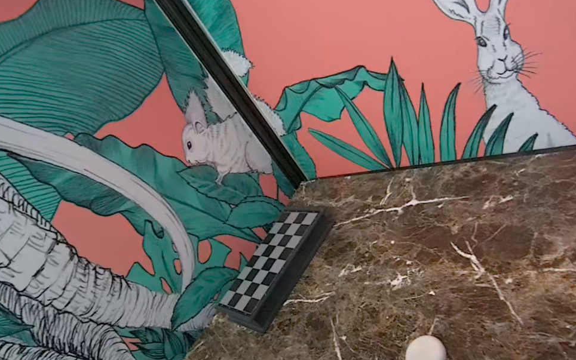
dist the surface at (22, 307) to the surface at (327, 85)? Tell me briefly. 24.6 inches or so.
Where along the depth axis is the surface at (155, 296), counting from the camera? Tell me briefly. About 31.4 inches.
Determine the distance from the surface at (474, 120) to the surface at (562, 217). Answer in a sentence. My estimate is 9.2 inches.
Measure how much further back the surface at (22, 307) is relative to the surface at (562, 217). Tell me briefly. About 7.7 inches further away.
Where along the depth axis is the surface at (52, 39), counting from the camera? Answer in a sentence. That's 29.7 inches.
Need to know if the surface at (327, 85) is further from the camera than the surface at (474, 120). Yes
